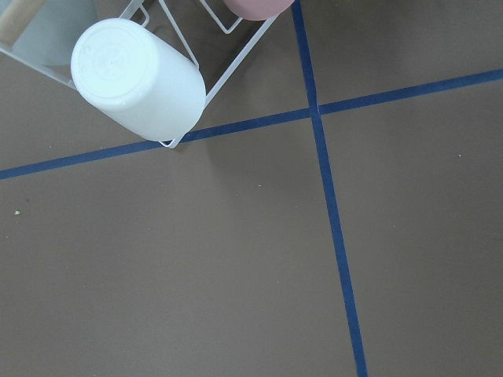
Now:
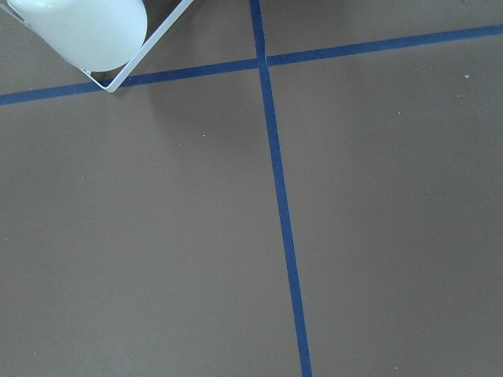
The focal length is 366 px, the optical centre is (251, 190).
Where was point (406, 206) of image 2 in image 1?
[472, 252]
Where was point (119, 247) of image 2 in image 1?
[183, 293]
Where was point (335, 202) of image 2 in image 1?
[394, 248]
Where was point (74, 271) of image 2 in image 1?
[143, 315]
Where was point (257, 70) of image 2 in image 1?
[309, 119]
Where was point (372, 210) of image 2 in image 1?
[435, 257]
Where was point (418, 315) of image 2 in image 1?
[489, 366]
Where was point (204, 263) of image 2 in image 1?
[264, 309]
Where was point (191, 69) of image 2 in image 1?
[245, 122]
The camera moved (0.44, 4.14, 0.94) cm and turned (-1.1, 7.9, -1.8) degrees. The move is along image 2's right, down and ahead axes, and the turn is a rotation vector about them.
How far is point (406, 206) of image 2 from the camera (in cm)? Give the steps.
Same point in image 1: (472, 252)
Lens distortion: small
Without the rotation = (472, 252) rotated by (1.1, -7.9, 1.8) degrees = (406, 246)
Disparity in y = 246 − 206 = 40 px
Pixels from centre = 246 − 190 = 56 px
Depth = (focal length × move down − pixels from centre × move ahead) / disparity = (366 × 4.14 − 56 × 0.94) / 40 = (1515.24 − 52.64) / 40 = 1462.6 / 40 = 36.6 cm
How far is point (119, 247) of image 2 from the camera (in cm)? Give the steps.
Same point in image 1: (183, 293)
Lens distortion: small
Without the rotation = (183, 293) rotated by (1.1, -7.9, 1.8) degrees = (126, 286)
Disparity in y = 286 − 247 = 39 px
Pixels from centre = 286 − 190 = 96 px
Depth = (focal length × move down − pixels from centre × move ahead) / disparity = (366 × 4.14 − 96 × 0.94) / 39 = (1515.24 − 90.24) / 39 = 1425 / 39 = 36.5 cm
